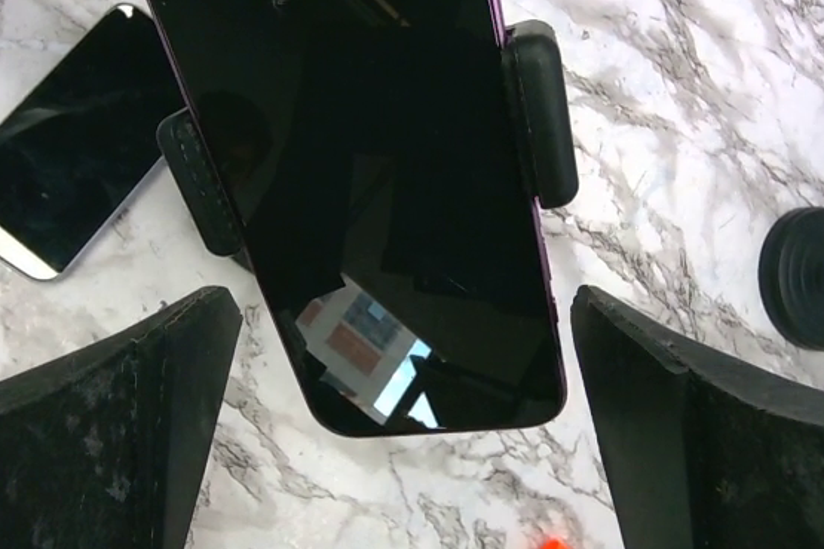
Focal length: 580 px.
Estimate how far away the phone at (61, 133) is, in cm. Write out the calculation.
Actual size ~ 7.0 cm
Opposite edges: (26, 99), (127, 196)
Size in pixels = sqrt((127 - 26)**2 + (196 - 99)**2) = 140 px
Distance = focal length * actual size / size in pixels = 580 * 7.0 / 140 = 29.0 cm
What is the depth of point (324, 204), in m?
0.13
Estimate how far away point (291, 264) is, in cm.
13.8
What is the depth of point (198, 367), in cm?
12.4
